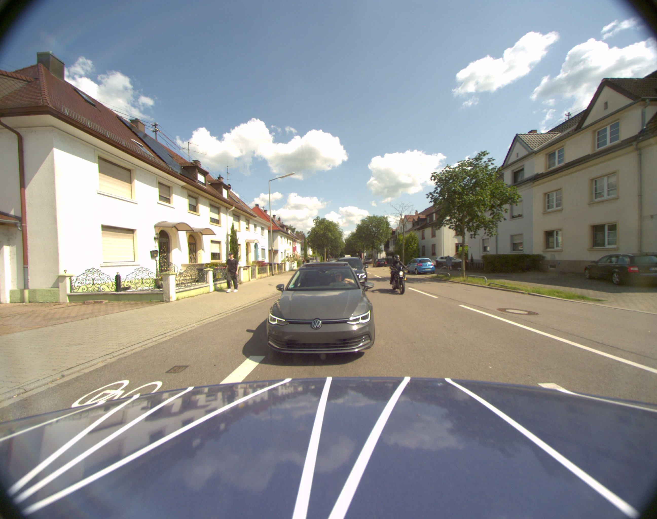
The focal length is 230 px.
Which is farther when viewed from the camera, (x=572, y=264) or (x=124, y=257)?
(x=572, y=264)

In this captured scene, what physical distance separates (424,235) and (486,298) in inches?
1454

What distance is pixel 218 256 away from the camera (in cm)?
1924

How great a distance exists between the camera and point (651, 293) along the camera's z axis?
29.5 ft

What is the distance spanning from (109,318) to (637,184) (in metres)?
24.3

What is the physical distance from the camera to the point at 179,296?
27.4 feet

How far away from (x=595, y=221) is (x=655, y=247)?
10.5ft

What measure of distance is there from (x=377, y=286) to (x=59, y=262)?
515 inches

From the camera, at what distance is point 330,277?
16.9ft

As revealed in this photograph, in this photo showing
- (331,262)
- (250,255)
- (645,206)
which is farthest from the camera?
(331,262)

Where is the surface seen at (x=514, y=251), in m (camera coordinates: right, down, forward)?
(17.20, -1.00, 21.52)

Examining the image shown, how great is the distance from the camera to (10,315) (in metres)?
6.78

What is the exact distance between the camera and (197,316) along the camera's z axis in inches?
272

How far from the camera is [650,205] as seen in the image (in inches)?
474

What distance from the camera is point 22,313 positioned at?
696 cm

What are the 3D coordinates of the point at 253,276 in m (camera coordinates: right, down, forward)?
(-5.27, 1.01, 15.86)

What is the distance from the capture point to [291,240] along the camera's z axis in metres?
50.0

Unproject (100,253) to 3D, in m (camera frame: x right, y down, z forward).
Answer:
(-9.32, -0.36, 9.37)

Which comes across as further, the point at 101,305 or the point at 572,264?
the point at 572,264

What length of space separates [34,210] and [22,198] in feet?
1.83

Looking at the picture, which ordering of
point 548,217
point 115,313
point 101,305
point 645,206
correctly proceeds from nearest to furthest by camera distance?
point 115,313 → point 101,305 → point 645,206 → point 548,217

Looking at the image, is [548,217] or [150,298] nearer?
[150,298]

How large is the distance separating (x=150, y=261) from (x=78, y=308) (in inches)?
180
